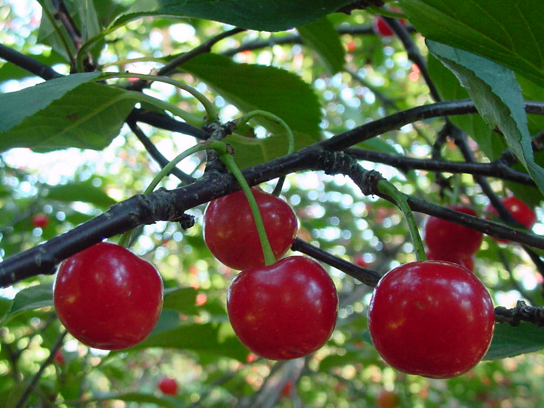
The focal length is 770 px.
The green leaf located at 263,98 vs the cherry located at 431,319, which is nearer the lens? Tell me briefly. The cherry is closer.
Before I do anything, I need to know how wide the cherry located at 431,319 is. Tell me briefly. It's about 0.020 metres across.
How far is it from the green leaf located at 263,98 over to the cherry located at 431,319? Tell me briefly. Roughly 0.076 metres.
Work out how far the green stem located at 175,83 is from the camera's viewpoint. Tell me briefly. Estimated at 0.143 metres.
